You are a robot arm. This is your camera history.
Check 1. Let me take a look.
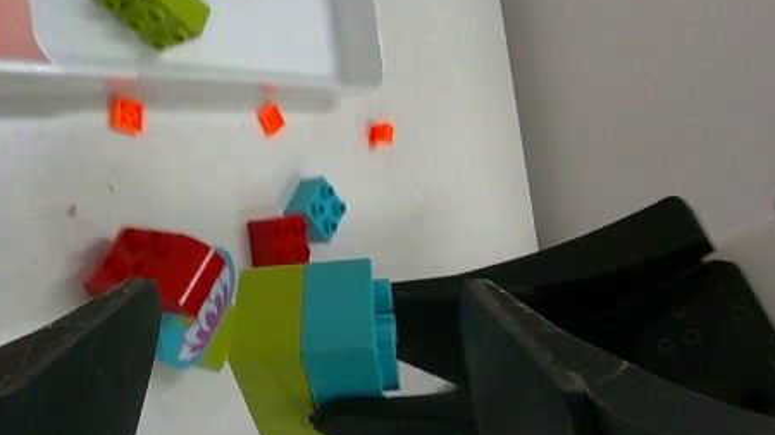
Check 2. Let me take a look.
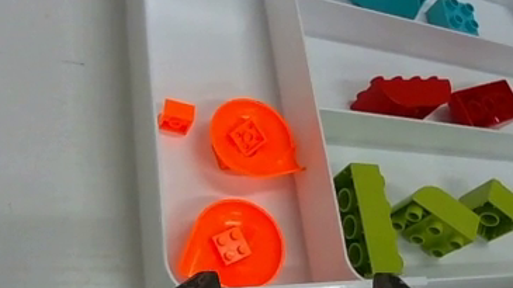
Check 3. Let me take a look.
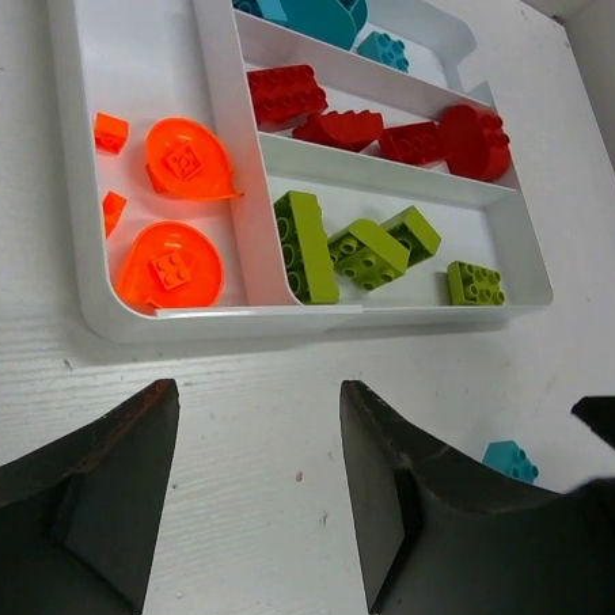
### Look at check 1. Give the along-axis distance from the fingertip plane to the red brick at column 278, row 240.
0.163 m

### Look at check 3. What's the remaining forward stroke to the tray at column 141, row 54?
0.228 m

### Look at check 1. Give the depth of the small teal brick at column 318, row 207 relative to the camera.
0.428 m

